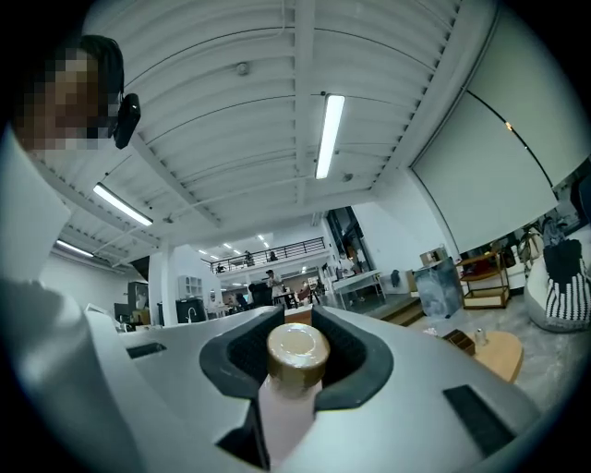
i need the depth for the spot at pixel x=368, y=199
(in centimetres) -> 324.4 centimetres
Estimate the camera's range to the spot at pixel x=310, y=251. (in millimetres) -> 5948 millimetres
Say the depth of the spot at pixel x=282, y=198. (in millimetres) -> 2831 millimetres
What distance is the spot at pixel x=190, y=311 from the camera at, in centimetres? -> 234.8 centimetres
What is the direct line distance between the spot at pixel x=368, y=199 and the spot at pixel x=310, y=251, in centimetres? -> 338.7 centimetres
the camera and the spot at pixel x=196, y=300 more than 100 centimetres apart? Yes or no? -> yes
